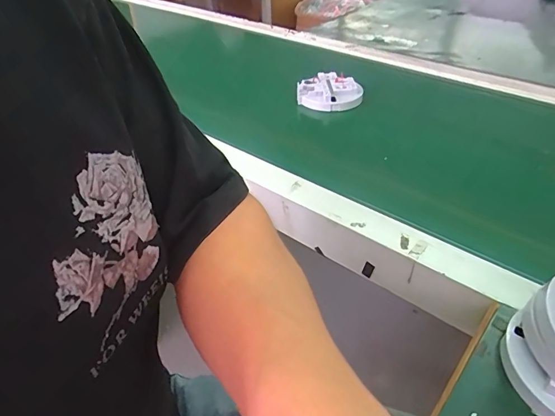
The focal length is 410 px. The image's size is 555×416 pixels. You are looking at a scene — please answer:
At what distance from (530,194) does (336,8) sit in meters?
1.30

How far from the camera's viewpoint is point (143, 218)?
0.703ft

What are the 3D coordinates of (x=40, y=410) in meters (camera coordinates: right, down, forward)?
(-0.162, 0.139, 0.282)

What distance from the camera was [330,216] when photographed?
430mm

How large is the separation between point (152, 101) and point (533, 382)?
0.31 meters

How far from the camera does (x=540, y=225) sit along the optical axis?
922mm

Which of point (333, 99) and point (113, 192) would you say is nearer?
point (113, 192)

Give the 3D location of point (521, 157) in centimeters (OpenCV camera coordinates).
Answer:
(50.3, -10.3, 85.2)

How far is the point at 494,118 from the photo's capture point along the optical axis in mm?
776

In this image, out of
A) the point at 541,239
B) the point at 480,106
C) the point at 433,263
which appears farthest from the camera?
the point at 541,239

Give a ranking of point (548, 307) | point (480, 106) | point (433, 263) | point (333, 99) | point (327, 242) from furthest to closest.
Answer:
point (480, 106) > point (333, 99) > point (327, 242) > point (433, 263) > point (548, 307)

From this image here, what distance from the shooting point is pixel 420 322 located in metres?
0.42

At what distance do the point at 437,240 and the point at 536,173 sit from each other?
0.59 metres

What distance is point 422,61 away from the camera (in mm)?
776

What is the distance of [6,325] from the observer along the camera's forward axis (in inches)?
11.40

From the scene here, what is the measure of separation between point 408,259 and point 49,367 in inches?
12.02

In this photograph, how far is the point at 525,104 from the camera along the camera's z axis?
0.68m

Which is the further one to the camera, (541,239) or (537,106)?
(541,239)

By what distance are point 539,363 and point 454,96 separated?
58.3 cm

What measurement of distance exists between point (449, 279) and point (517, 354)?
0.274 ft

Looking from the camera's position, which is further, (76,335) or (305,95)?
(305,95)

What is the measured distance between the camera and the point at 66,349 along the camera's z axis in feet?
0.96

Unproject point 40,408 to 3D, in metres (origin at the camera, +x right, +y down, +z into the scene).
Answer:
(-0.163, 0.137, 0.283)
